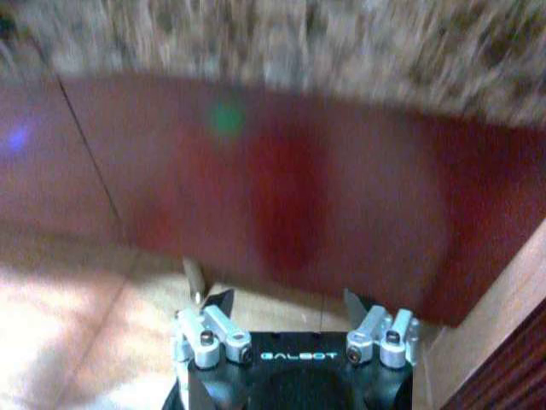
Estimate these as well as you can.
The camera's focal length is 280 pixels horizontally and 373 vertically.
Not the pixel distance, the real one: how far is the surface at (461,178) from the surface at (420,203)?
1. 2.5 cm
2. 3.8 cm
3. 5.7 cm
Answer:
3. 5.7 cm
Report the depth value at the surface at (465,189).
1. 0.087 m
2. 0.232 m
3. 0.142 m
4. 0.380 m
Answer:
4. 0.380 m
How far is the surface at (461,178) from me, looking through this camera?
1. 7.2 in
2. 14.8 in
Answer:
2. 14.8 in
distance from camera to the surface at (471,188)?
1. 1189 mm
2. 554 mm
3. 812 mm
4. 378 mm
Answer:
4. 378 mm
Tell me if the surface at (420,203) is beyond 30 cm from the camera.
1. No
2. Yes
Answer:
2. Yes
